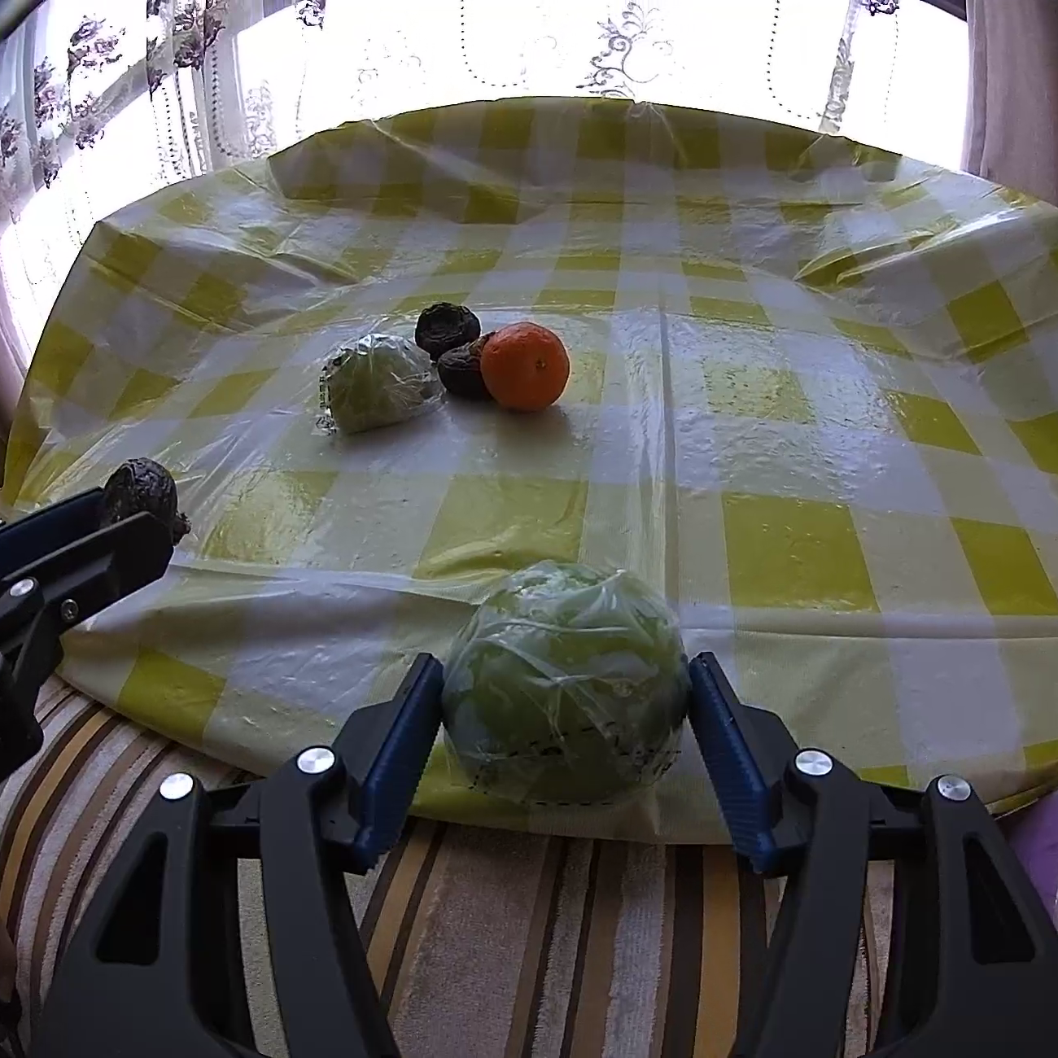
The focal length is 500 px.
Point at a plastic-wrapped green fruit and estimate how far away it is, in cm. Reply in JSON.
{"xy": [564, 677], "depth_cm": 9.6}
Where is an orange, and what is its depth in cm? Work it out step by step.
Pixel: (523, 358)
Opposite edges: (481, 366), (569, 366)
Size in the image = 569 - 481 = 88 px
True size ≈ 4.0 cm
Depth = focal length · true size / size in the image = 500 · 4.0 / 88 = 22.7 cm
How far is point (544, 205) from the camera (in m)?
0.462
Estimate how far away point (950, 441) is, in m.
0.221
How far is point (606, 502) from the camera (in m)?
0.193
